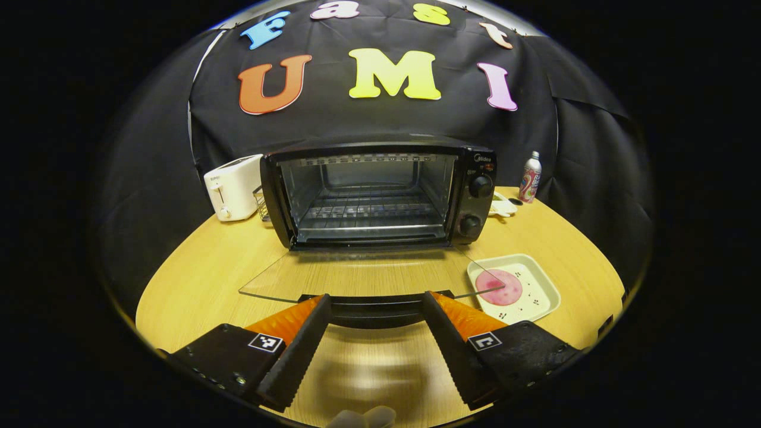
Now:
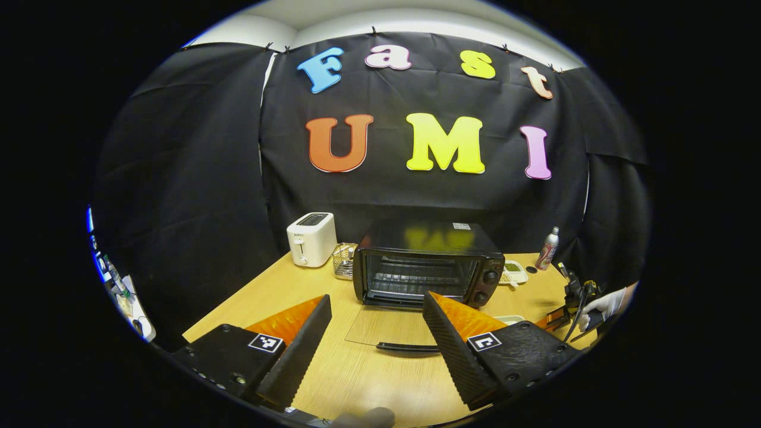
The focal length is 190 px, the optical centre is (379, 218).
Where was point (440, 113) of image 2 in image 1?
[388, 48]
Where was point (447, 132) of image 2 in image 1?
[395, 62]
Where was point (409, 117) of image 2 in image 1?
[352, 52]
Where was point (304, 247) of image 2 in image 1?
[224, 193]
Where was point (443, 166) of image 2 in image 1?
[392, 92]
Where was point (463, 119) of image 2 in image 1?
[413, 53]
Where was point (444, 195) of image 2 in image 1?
[396, 122]
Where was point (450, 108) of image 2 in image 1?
[399, 44]
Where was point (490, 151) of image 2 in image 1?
[446, 80]
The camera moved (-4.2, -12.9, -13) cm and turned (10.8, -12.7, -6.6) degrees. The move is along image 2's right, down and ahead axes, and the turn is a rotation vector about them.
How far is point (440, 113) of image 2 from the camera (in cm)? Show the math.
Match in image 1: (388, 48)
Lens distortion: too large to triangulate
Depth by eye ≈ 63.6 cm
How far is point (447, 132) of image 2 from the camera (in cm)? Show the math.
Match in image 1: (395, 62)
Lens distortion: too large to triangulate
Depth by eye ≈ 65.7 cm
